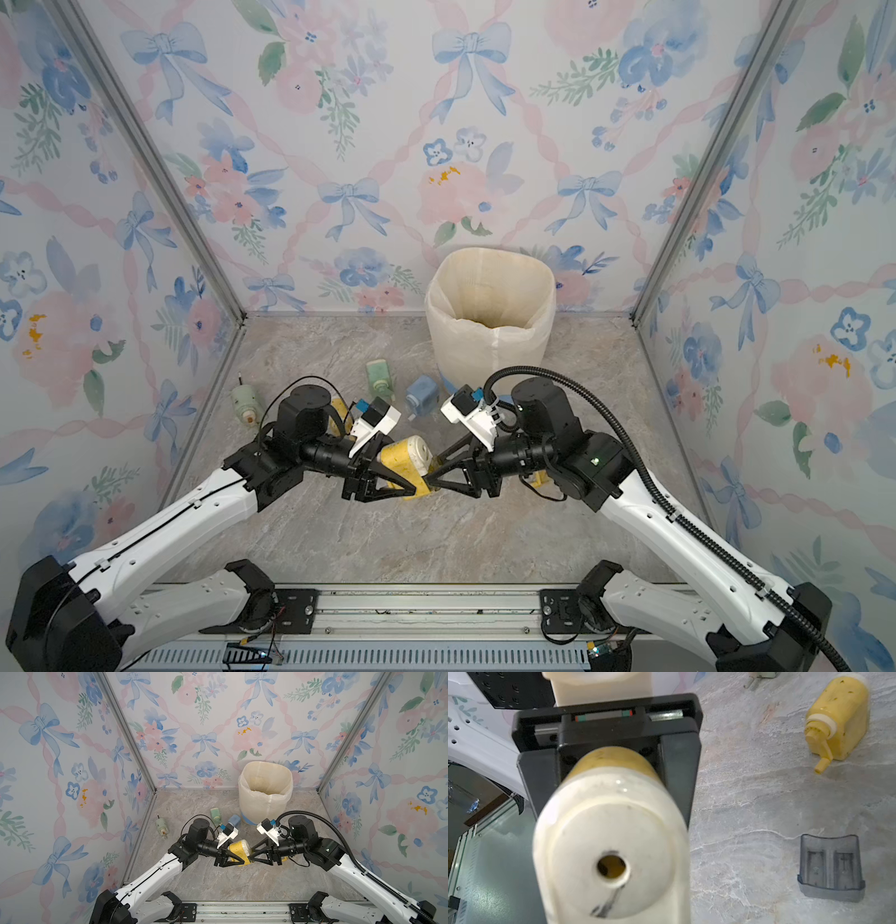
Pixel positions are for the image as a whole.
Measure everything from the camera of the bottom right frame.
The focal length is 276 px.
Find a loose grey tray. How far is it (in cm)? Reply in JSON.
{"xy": [831, 868], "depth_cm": 31.9}
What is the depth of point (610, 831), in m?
0.072
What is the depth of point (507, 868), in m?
0.670
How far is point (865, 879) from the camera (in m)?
0.300
